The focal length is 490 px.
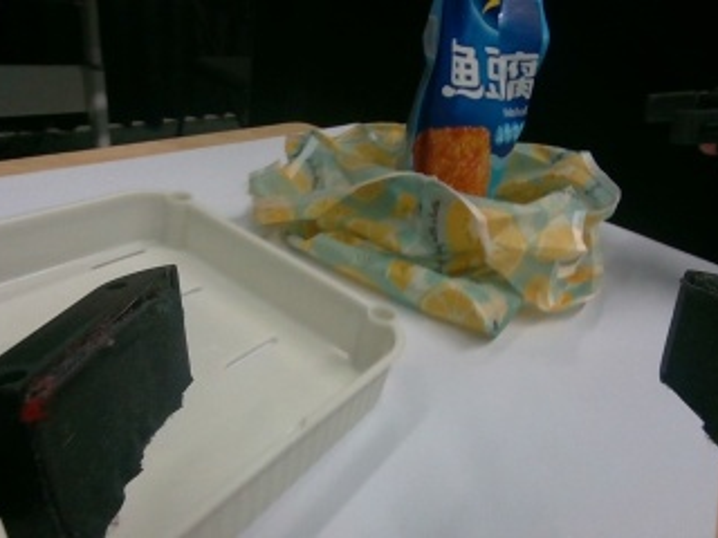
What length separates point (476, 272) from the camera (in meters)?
0.334

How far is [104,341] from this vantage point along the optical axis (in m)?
0.068

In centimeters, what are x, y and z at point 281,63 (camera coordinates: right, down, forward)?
(-23.6, -63.1, 149.7)

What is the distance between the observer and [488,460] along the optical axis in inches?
8.91

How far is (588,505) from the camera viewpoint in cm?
21.4

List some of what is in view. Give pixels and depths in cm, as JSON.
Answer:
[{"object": "pouch", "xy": [481, 84], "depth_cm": 34.4}, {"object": "tray", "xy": [274, 337], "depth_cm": 27.2}, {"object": "lemon-print bag", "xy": [443, 238], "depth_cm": 32.5}]

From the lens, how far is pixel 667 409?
279mm

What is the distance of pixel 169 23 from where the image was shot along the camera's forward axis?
84.95 inches

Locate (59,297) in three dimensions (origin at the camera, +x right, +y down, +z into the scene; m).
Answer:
(-0.163, 0.015, 0.270)

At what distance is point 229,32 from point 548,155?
233.8 centimetres

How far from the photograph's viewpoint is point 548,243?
0.995 feet

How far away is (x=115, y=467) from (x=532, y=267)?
28.2 centimetres

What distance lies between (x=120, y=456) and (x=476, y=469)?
0.611ft

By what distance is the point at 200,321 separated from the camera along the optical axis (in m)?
0.273

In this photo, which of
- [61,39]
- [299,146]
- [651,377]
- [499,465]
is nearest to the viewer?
[499,465]

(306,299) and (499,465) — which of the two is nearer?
(499,465)

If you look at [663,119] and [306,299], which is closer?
[306,299]

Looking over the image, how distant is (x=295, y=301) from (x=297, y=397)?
60 millimetres
